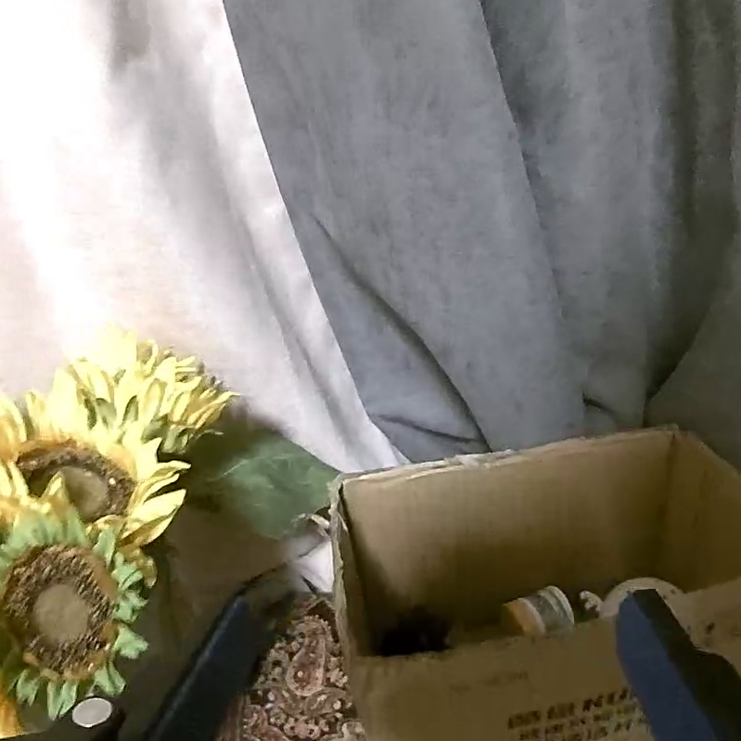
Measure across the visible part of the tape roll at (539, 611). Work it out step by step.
Real span ≈ 4.7 cm
Edges: (508, 628), (571, 602)
Span in the image = √((571 - 508)² + (628 - 602)²) = 68 px
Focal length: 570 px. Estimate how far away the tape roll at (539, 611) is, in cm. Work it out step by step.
Distance from the camera = focal length · real span / span in the image = 570 · 4.7 / 68 = 39.4 cm
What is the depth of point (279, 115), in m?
0.289
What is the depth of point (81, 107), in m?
0.219
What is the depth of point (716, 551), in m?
0.328
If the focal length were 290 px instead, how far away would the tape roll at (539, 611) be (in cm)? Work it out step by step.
Distance from the camera = focal length · real span / span in the image = 290 · 4.7 / 68 = 20.0 cm
